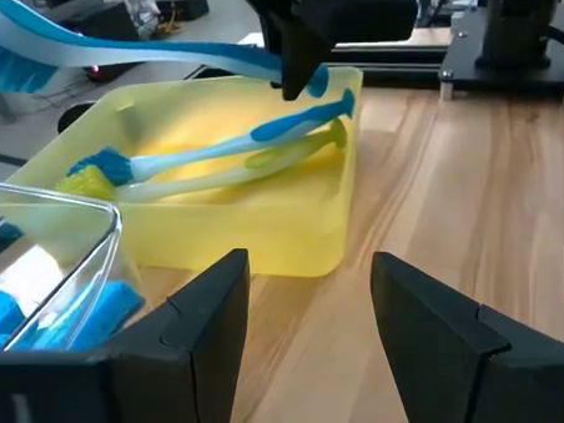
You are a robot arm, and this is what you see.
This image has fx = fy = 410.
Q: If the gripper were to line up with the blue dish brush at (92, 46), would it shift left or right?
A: left
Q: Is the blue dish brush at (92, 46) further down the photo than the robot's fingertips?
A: nope
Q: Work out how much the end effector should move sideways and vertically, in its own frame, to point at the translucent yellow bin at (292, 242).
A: left by 0.3 cm / down by 5.4 cm
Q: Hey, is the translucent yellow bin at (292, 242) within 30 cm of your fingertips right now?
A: yep
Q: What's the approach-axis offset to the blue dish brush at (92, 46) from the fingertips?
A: roughly 15.6 cm
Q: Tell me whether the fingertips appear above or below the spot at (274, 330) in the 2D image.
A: above
